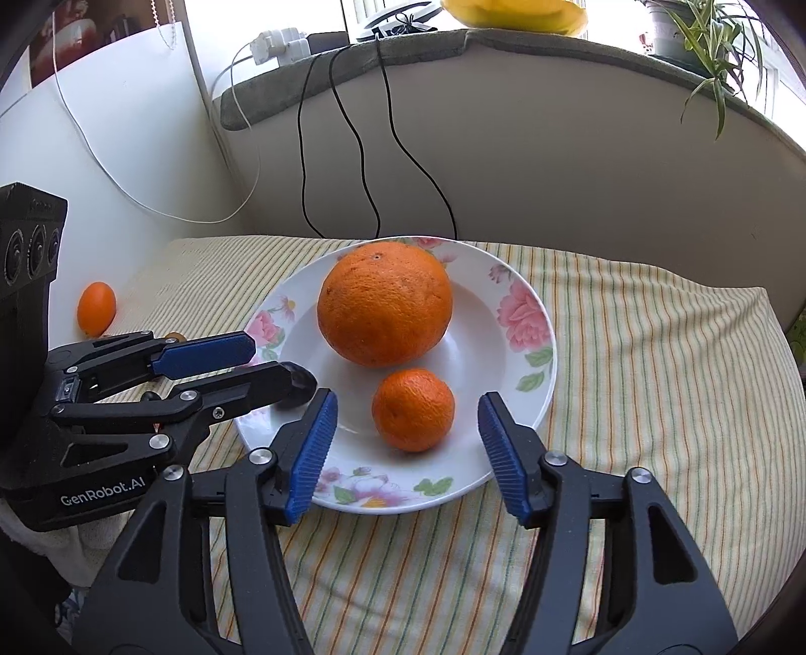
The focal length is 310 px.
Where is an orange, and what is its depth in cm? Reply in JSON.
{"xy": [384, 308], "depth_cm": 13.4}
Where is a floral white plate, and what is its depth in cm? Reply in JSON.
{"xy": [499, 344], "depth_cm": 16.2}
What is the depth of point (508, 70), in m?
0.241
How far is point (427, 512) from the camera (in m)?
0.123
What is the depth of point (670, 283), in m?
0.181
